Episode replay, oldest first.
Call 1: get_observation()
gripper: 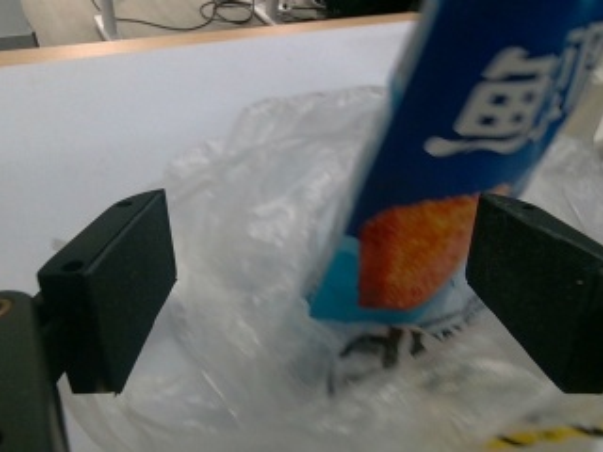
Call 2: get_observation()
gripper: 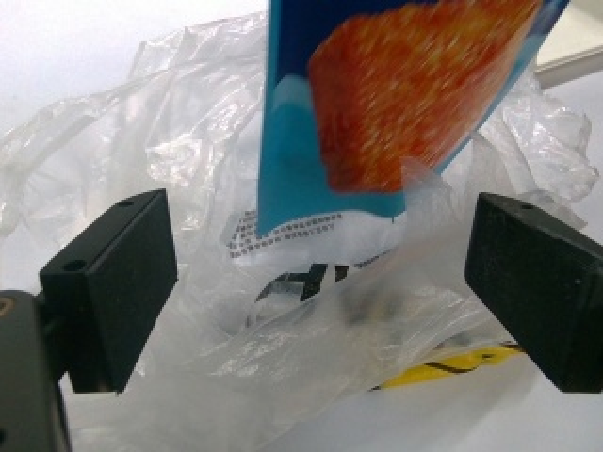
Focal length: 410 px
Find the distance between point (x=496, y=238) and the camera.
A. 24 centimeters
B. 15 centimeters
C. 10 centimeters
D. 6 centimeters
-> C.
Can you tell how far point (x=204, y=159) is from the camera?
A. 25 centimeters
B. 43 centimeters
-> A.
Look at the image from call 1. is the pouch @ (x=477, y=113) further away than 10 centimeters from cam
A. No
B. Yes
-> B.
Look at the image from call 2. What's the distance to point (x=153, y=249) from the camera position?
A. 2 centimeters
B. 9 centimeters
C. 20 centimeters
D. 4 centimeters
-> B.
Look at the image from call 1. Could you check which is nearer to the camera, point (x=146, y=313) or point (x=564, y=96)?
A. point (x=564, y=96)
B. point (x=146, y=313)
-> B.
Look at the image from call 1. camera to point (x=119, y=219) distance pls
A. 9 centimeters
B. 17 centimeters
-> A.
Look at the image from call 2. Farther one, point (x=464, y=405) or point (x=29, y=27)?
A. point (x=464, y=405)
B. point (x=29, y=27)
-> B.
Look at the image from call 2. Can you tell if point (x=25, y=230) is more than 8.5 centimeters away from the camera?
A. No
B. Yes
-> B.
